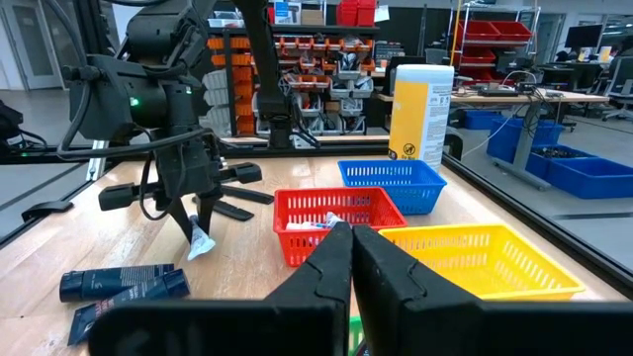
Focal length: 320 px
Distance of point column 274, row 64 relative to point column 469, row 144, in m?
approx 3.245 m
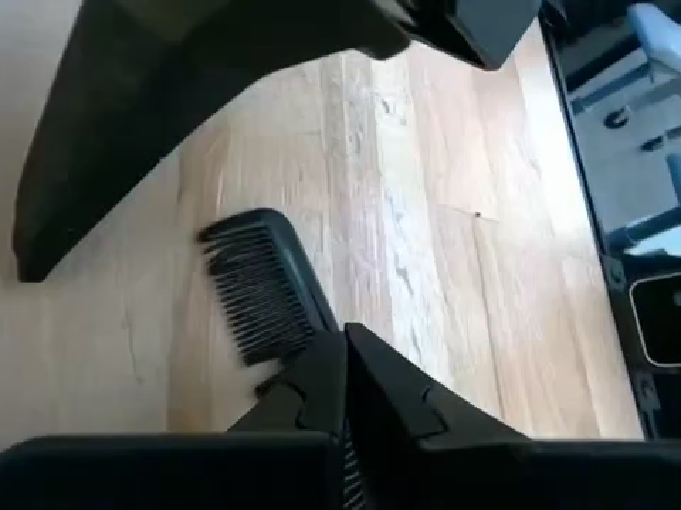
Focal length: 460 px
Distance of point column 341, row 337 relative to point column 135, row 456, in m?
approx 0.065 m
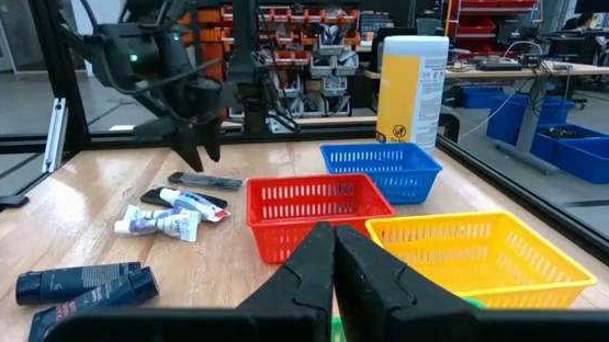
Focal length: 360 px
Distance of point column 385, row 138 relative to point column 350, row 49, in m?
approx 1.876 m
